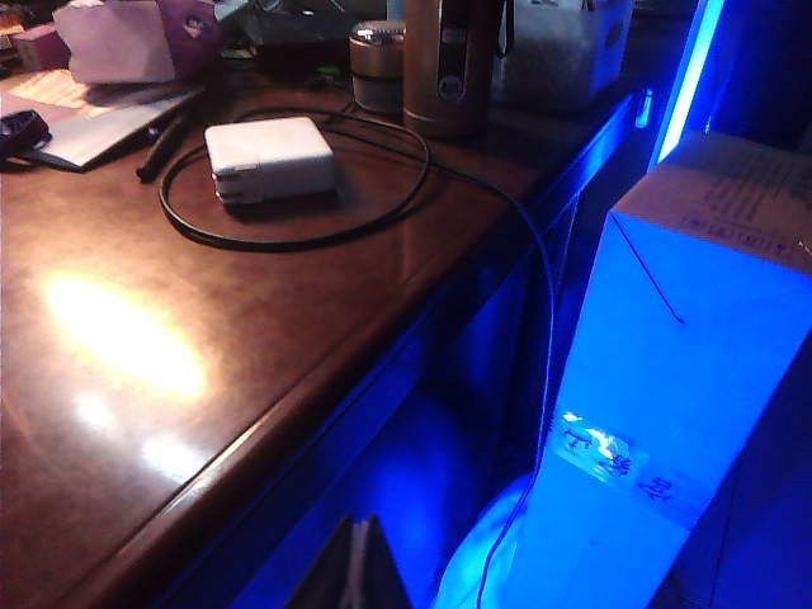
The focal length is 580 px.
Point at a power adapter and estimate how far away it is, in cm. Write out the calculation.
Location: (272, 159)
Edges: (211, 168), (334, 155)
Size in the image = sqrt((334 - 211)^2 + (168 - 155)^2) = 124 px
True size ≈ 8.0 cm
Depth = focal length * true size / size in the image = 580 * 8.0 / 124 = 37.4 cm
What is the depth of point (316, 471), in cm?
26.3
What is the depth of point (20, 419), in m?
0.24
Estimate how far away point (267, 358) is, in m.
0.27
